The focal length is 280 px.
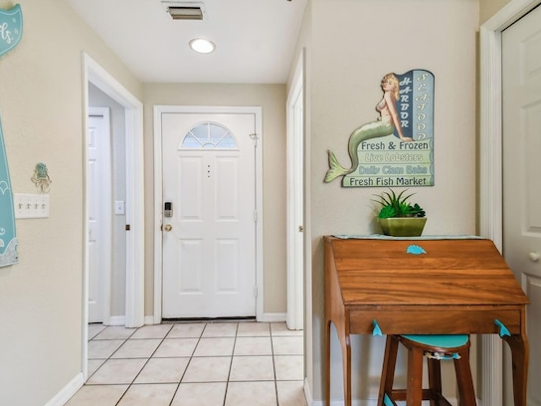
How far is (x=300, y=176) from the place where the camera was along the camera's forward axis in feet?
8.11

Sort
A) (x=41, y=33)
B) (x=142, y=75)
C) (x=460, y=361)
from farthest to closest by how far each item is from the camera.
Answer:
(x=142, y=75), (x=41, y=33), (x=460, y=361)

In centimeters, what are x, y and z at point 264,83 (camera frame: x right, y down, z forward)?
(-7, -115, 271)

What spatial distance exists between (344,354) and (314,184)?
802mm

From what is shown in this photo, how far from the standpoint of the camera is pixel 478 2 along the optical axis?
5.09ft

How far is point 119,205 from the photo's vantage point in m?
2.62

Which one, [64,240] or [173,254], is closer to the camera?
[64,240]

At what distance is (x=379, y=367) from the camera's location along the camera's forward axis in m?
1.50

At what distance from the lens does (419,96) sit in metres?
1.54

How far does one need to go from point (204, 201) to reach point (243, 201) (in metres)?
0.38

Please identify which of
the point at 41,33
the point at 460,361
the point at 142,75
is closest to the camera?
the point at 460,361

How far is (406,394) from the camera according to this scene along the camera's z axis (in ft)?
3.93

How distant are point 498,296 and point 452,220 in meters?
0.47

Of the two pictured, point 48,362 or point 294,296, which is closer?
point 48,362

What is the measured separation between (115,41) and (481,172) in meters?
2.50

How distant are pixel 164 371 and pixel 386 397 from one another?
4.60ft

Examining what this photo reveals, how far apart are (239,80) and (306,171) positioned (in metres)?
1.48

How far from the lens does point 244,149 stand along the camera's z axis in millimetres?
2729

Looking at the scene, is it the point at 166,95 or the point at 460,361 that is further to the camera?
the point at 166,95

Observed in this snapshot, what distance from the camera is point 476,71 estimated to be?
1556 mm

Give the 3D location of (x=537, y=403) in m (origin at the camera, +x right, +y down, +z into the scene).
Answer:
(1.19, 0.90, 1.29)

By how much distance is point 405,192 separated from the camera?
1541 mm

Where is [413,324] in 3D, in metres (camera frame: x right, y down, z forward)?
(0.57, 0.49, 1.14)
